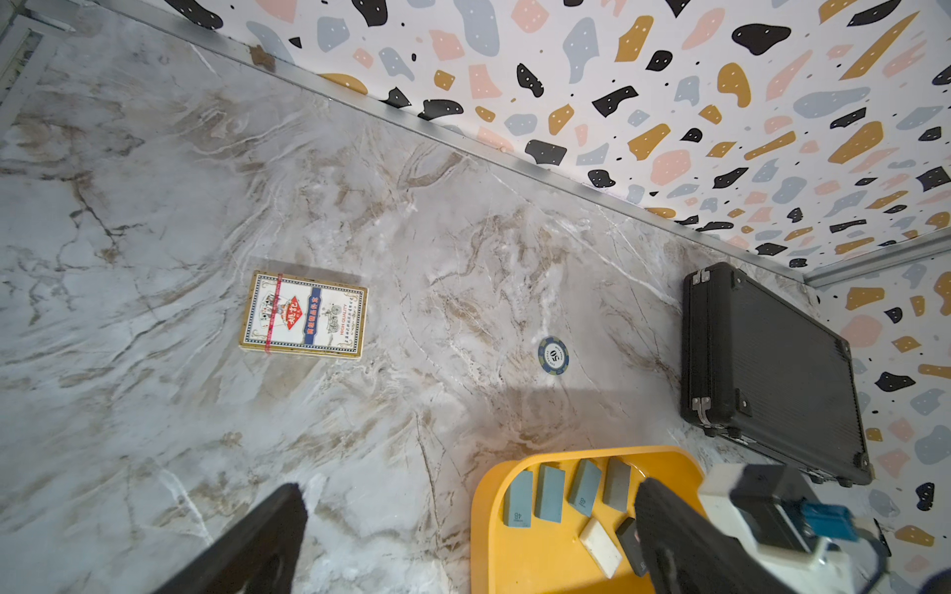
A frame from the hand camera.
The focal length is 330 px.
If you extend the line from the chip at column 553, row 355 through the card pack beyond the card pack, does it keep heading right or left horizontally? Left
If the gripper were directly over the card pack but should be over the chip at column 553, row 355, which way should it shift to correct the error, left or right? Right
